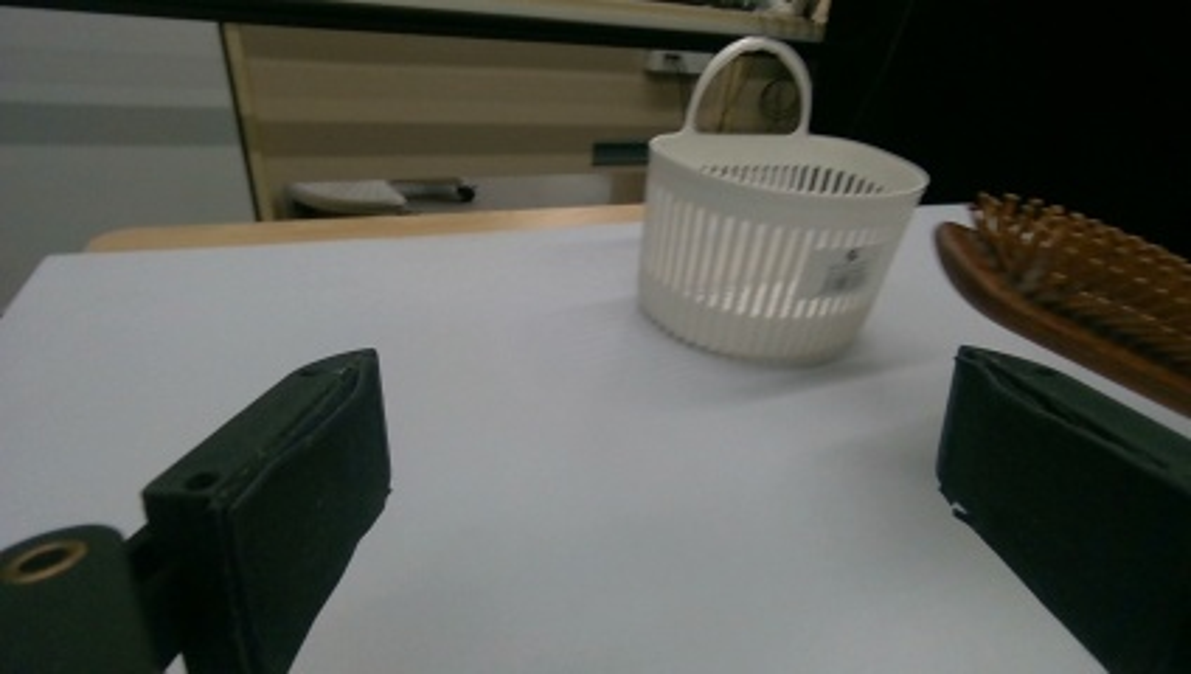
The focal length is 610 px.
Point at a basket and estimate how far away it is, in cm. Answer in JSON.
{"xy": [773, 237], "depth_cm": 30.2}
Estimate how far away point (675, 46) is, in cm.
122.6
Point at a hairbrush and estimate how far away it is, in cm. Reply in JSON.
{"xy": [1082, 279], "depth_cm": 22.1}
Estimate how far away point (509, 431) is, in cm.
27.6
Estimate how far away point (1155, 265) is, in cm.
23.3
